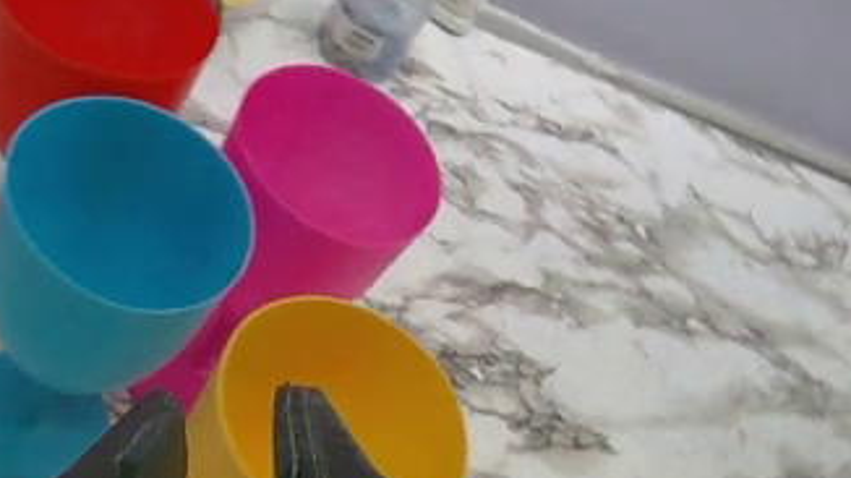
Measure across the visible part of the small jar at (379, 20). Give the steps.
Physical size: about 5.4 cm
Edges: (337, 0), (414, 38)
Size in pixels = sqrt((414 - 337)^2 + (38 - 0)^2) = 86 px
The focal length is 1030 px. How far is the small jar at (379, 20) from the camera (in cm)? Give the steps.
Distance = focal length * physical size / size in pixels = 1030 * 5.4 / 86 = 64.7 cm
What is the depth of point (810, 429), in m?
0.644
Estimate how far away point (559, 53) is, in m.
0.775
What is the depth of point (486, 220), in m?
0.636
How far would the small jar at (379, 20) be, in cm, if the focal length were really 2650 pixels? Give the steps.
Distance = focal length * physical size / size in pixels = 2650 * 5.4 / 86 = 166.4 cm
